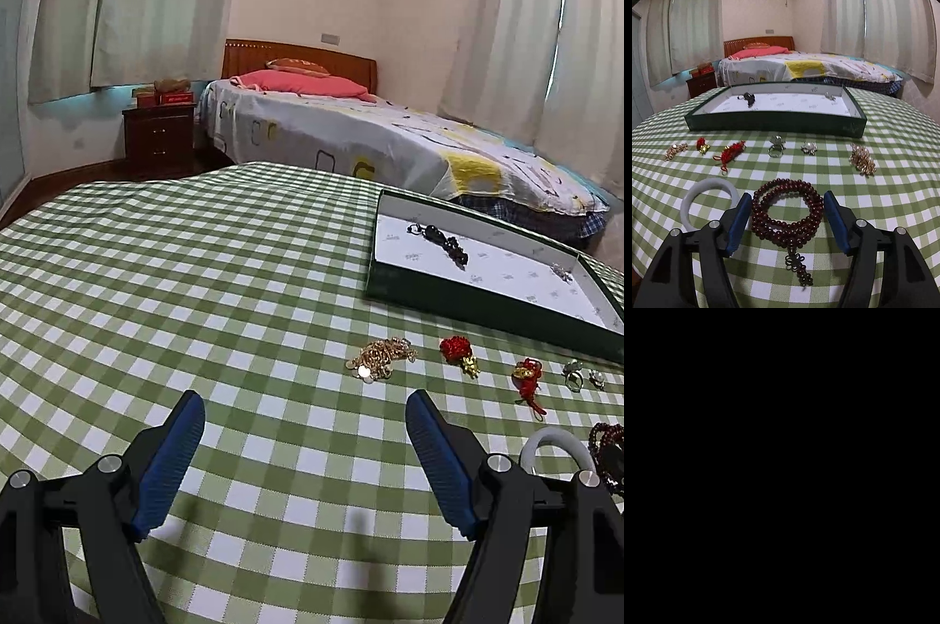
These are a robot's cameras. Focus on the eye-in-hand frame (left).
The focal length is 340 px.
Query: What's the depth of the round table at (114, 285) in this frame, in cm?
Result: 25.1cm
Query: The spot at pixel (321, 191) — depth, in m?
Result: 0.536m
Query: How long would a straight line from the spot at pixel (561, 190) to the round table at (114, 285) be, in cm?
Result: 151.0cm
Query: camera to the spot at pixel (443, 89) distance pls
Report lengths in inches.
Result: 76.7in
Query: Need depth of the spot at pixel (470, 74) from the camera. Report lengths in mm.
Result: 1614mm
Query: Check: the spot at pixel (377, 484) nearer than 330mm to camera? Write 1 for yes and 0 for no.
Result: 1
